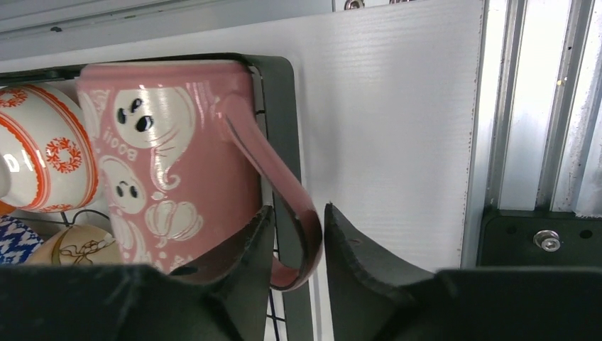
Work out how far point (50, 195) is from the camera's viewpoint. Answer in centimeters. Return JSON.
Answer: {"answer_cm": 23}
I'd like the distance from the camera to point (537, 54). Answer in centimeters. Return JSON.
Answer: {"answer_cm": 17}
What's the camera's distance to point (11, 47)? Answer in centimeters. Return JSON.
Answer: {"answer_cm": 31}
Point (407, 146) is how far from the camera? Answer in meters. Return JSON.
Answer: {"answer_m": 0.21}
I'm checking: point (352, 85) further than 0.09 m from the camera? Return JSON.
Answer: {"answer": true}
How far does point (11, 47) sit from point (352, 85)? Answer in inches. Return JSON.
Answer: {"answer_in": 14}
